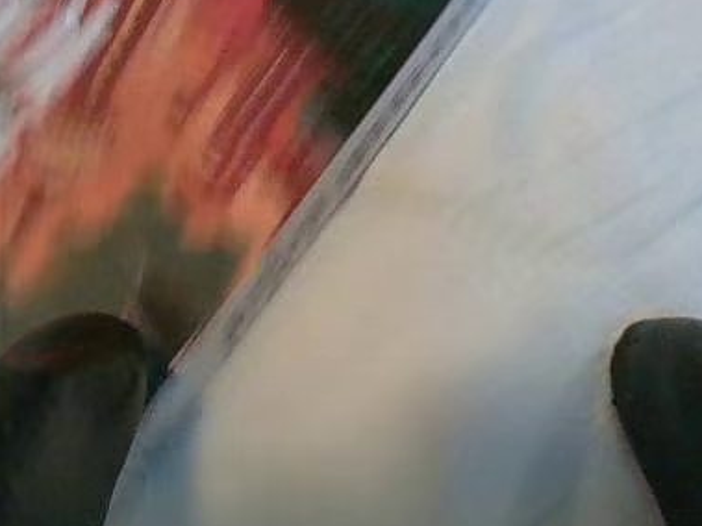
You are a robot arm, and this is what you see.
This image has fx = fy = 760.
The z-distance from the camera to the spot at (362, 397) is 10.6 centimetres.
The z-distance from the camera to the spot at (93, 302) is 11.6 centimetres.
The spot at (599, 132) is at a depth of 11.5 centimetres.
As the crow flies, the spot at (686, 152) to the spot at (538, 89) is 2.4 centimetres.
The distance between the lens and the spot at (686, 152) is 11.1 centimetres.
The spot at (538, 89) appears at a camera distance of 11.9 centimetres.
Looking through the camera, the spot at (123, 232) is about 12.0 centimetres away.
